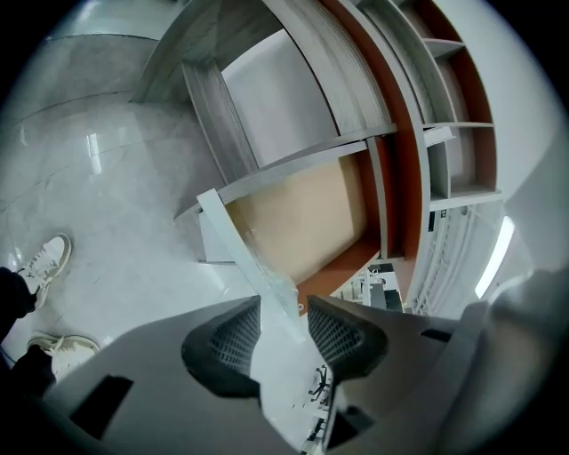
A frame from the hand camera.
estimated depth of the spot at pixel (210, 289) (cm) ... 56.8
greater camera distance (the spot at pixel (359, 193), the spot at pixel (271, 120)) ... spot at pixel (271, 120)
Euclidean distance the spot at pixel (286, 170) to the tan drawer floor at (303, 214) (cm) ... 8.2
the tan drawer floor at (303, 214) camera range (cm) ... 17.9
the spot at pixel (218, 289) vs the spot at pixel (319, 238) depth delta (cm) ... 39.8
depth of the spot at pixel (272, 244) (cm) ... 16.7
